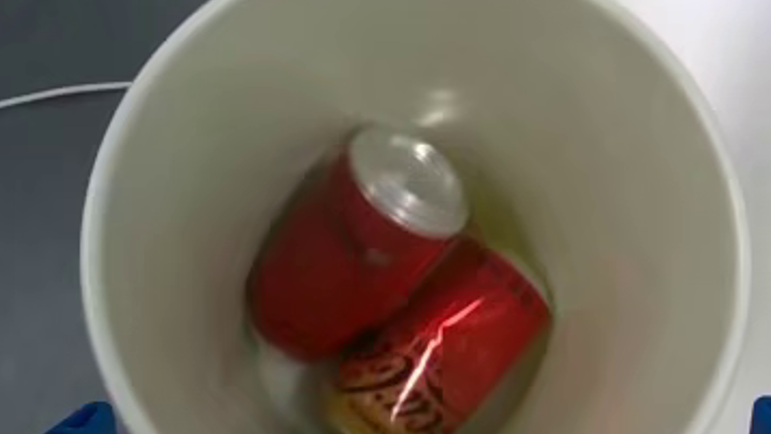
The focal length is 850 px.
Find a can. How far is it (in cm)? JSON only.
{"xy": [476, 316], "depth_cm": 40.4}
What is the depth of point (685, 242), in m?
0.305
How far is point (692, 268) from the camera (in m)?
0.301
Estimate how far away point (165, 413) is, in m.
0.258
